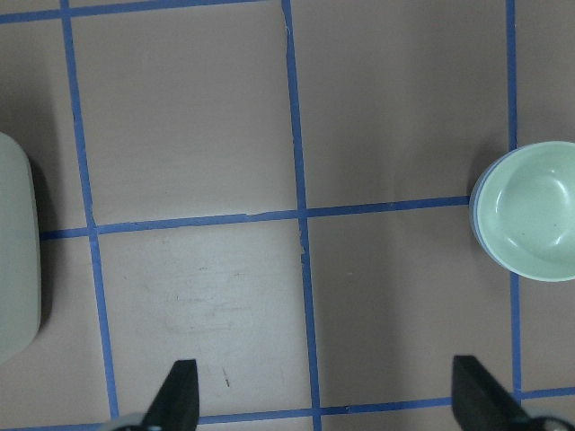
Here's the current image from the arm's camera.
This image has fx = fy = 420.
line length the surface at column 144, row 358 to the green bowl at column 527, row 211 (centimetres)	47
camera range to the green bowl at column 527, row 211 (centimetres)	47
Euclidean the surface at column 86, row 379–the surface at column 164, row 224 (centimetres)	21
